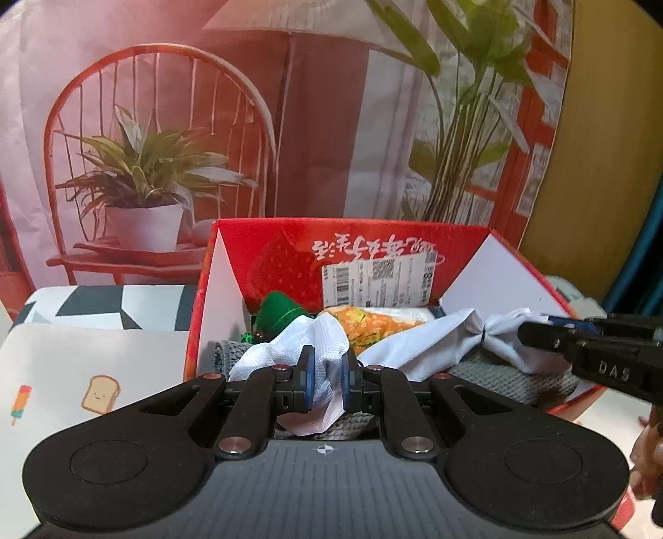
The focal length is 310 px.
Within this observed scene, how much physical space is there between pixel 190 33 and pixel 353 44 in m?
0.22

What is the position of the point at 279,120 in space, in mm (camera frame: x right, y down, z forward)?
(-63, -222, 383)

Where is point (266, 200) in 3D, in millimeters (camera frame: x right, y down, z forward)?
(-91, -124, 461)

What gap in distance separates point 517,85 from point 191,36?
0.51 m

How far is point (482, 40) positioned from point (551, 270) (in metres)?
0.51

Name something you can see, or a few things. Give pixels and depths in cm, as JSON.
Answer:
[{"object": "patterned cloth", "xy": [83, 365], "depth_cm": 25.4}, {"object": "open red cardboard box", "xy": [419, 245], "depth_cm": 32.2}]

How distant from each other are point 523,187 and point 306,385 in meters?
0.59

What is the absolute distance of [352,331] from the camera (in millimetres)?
252

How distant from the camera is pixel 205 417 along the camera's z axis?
0.07m

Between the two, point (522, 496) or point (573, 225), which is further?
point (573, 225)

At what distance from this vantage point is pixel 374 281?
33.7cm

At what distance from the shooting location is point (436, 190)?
48.5 centimetres

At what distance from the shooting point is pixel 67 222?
15.60 inches

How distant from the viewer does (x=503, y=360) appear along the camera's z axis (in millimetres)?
197

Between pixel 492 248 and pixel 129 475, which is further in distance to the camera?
pixel 492 248

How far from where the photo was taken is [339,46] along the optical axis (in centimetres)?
32.5

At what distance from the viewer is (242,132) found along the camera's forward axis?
1.264 ft

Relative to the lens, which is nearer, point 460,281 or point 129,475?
point 129,475
